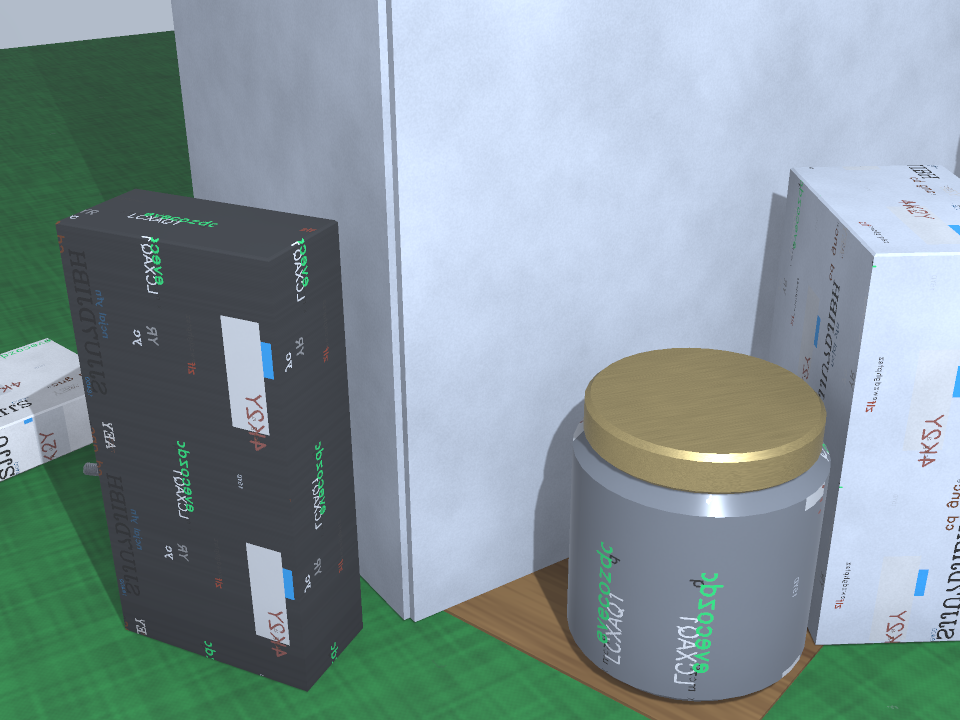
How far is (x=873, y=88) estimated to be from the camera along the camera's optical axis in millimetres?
491

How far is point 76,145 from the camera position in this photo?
3.516ft

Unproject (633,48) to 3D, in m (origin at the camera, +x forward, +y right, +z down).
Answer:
(0.410, 0.054, -0.109)

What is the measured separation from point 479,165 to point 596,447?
0.102 meters

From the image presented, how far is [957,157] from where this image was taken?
0.543 m

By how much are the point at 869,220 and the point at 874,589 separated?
13.5cm

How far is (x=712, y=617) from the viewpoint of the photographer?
38.8 cm

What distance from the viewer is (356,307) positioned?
0.418 m

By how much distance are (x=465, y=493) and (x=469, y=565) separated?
0.034 m

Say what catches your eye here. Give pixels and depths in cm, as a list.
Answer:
- box (879, 391): 39.1 cm

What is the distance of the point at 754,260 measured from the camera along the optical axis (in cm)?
48.8

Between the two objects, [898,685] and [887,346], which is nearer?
[887,346]

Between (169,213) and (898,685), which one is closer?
(169,213)

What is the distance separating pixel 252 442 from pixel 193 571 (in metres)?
0.069

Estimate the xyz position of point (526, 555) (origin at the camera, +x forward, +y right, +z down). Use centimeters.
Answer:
(47.4, 1.9, 7.9)

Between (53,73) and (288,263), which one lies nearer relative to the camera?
(288,263)

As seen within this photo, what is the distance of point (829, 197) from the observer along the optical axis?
1.382 ft

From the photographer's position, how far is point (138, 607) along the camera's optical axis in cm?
44.1
